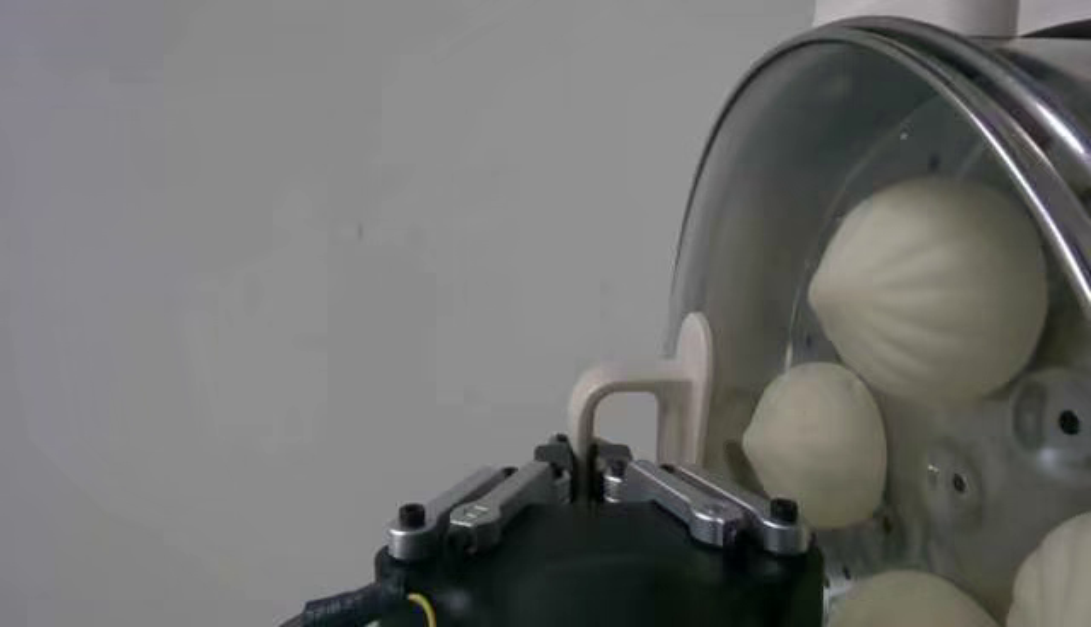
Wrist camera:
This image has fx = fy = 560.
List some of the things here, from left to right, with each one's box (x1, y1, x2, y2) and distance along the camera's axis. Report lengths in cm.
- white object: [743, 363, 886, 528], 24.7 cm
- white object: [808, 177, 1047, 404], 17.2 cm

